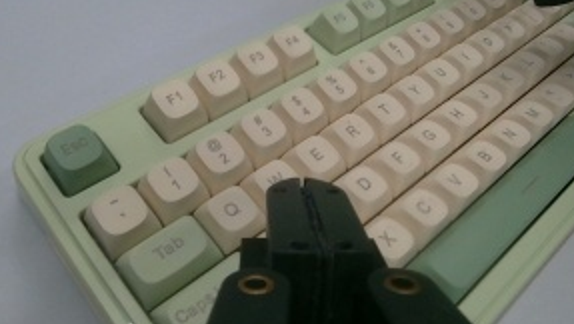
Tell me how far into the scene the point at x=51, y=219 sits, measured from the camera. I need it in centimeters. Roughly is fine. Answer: It's about 13cm away.
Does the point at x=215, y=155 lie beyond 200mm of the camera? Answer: No
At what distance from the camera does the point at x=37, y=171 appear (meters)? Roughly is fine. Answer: About 0.13m from the camera.
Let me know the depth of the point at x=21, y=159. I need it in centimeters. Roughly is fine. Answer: I'd estimate 14cm.
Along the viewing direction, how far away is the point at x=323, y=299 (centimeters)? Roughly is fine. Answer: 7cm or so.
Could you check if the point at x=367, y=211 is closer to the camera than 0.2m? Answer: Yes
